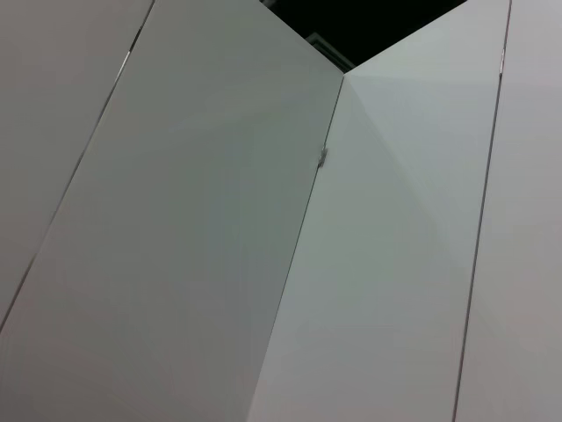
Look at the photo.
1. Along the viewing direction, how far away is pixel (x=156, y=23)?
around 85.7cm
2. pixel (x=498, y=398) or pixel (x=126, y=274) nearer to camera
pixel (x=498, y=398)
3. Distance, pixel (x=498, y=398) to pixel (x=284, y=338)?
around 40.4cm
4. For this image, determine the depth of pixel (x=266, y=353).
around 89.4cm
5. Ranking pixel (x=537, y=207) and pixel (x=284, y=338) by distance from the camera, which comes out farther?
pixel (x=284, y=338)
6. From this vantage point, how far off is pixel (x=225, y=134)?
around 90.8cm
